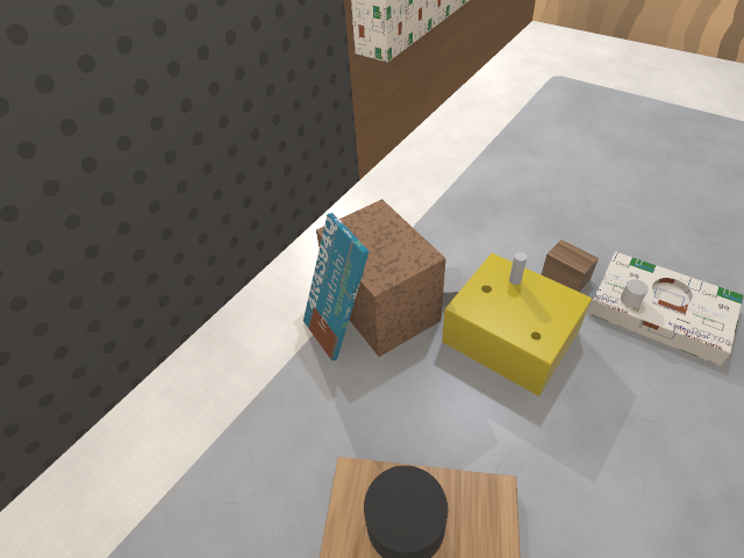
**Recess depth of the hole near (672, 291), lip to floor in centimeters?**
about 0.5 centimeters

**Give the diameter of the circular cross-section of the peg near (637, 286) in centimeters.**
about 1.3 centimeters

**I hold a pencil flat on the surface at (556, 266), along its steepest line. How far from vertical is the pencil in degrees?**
about 1°

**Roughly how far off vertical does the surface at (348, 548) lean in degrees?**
about 90°

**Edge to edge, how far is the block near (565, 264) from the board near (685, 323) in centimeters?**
about 0.8 centimeters

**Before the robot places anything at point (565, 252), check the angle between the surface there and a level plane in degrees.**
about 0°

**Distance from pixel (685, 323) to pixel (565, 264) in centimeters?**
about 8.3 centimeters

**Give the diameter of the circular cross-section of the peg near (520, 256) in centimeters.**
about 0.8 centimeters

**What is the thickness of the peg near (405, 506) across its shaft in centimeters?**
about 4.0 centimeters

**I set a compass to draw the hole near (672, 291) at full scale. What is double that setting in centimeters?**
about 2.5 centimeters

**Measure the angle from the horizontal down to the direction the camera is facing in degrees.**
about 48°

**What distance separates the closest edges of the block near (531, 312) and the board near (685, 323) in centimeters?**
about 1.9 centimeters

